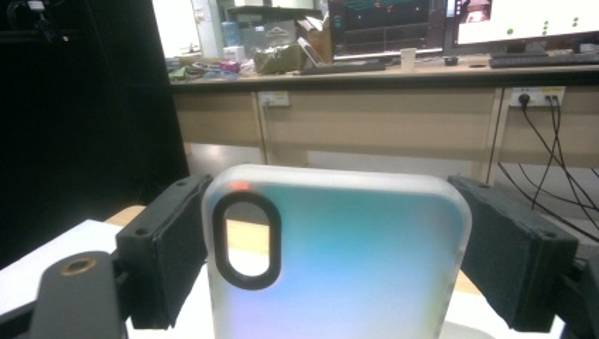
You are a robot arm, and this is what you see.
Depth check: is the spot at pixel x=257, y=30 in front of the phone case at x=339, y=254 from the camera's point of view? Answer yes or no. no
Who's closer to the camera, the spot at pixel x=93, y=126 or the spot at pixel x=3, y=171? That's the spot at pixel x=3, y=171.
Say the depth of the spot at pixel x=298, y=79. Round it. Estimated at 1.5 m.
In this picture, how far from the camera is the spot at pixel x=199, y=60? Round it. Close to 2.0 m.
